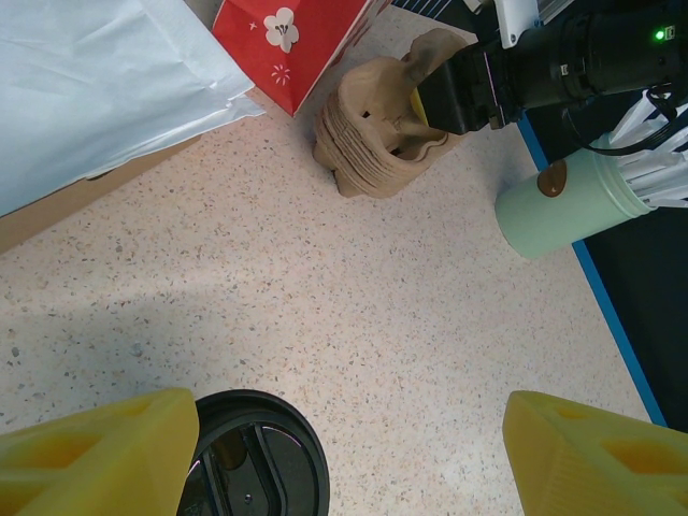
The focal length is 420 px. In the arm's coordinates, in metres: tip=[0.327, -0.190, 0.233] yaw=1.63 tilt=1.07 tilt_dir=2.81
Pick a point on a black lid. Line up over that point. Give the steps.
Black lid: pixel (259, 464)
Spot straight below the gripper: (214, 434)
Offset right in the image ≈ 0.024 m
Offset up in the image ≈ -0.009 m
Image right, in the arm's axes = (cos(yaw), sin(yaw)) = (cos(1.63), sin(1.63)) = (-0.059, 0.998)
Image up, in the arm's axes = (-sin(yaw), cos(yaw)) = (-0.998, -0.059)
Move = offset right × image right + offset up × image up = 0.024 × (-0.059, 0.998) + (-0.009) × (-0.998, -0.059) = (0.008, 0.024) m
New position = tip + move = (0.327, -0.190) + (0.008, 0.024) = (0.335, -0.166) m
Length of the move = √(0.008² + 0.024²) = 0.025 m
Lined up before the move (within 0.02 m)? 0.025 ≥ 0.02, so no
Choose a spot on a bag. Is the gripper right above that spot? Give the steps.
Bag: pixel (283, 42)
Spot straight below the gripper: (214, 434)
Offset right in the image ≈ 0.035 m
Offset up in the image ≈ 0.342 m
Image right, in the arm's axes = (cos(yaw), sin(yaw)) = (cos(1.63), sin(1.63)) = (-0.059, 0.998)
Image up, in the arm's axes = (-sin(yaw), cos(yaw)) = (-0.998, -0.059)
Move = offset right × image right + offset up × image up = 0.035 × (-0.059, 0.998) + 0.342 × (-0.998, -0.059) = (-0.343, 0.015) m
New position = tip + move = (0.327, -0.190) + (-0.343, 0.015) = (-0.016, -0.175) m
Length of the move = √((-0.343)² + 0.015²) = 0.343 m
Lined up (within 0.02 m)? 0.343 ≥ 0.02, so no
